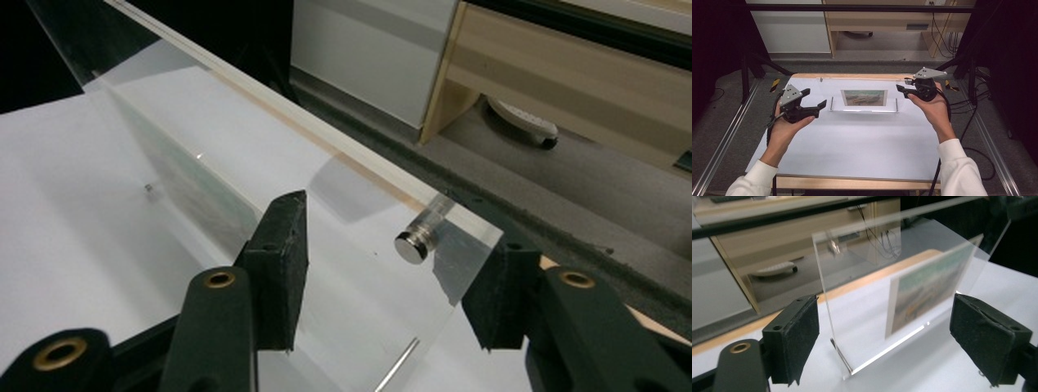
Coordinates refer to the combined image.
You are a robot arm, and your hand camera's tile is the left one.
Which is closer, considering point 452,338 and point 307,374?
point 307,374

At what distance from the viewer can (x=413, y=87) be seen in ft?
4.79

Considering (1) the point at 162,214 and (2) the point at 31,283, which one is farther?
(1) the point at 162,214

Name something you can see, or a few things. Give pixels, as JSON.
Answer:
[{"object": "metal standoff", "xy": [418, 237]}]

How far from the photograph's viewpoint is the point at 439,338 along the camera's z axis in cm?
30.1

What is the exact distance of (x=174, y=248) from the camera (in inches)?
13.29

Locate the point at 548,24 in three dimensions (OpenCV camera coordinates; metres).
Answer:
(0.460, -0.391, 0.802)

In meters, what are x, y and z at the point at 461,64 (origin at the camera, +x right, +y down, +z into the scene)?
(0.433, -0.491, 1.324)

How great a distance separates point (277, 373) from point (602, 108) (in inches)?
49.72

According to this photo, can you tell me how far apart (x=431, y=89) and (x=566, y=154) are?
2.528ft

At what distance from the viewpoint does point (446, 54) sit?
1320mm

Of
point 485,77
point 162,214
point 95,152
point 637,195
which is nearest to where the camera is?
point 162,214

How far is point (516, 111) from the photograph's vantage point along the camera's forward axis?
164.3cm

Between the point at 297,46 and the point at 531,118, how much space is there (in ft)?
3.81

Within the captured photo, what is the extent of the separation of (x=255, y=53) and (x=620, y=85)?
1259mm

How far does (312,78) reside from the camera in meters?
1.79

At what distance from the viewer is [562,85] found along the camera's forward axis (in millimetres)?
1143

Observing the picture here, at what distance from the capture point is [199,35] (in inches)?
47.79
